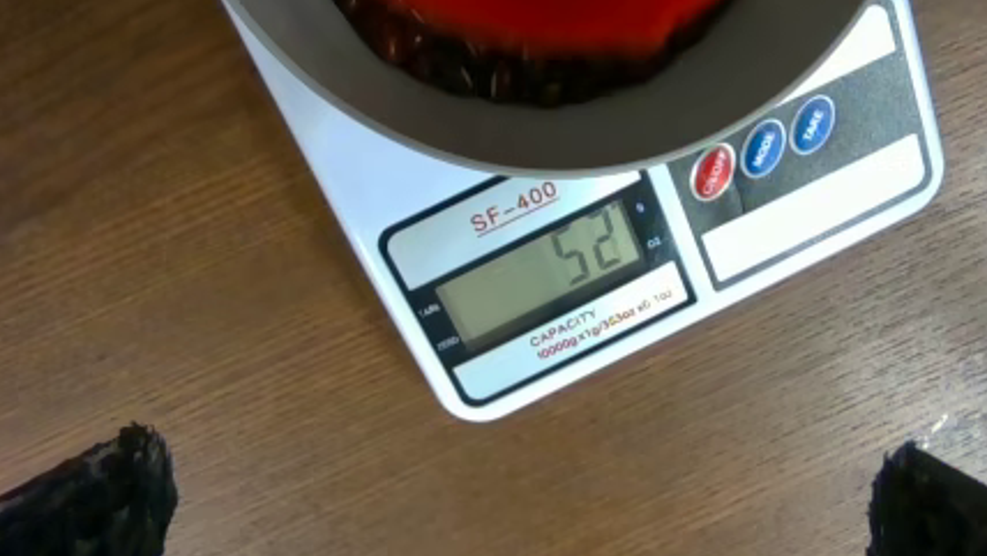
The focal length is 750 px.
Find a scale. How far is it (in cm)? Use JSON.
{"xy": [538, 273], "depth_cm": 19.3}
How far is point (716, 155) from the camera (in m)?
0.192
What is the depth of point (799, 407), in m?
0.232
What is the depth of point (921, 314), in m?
0.232
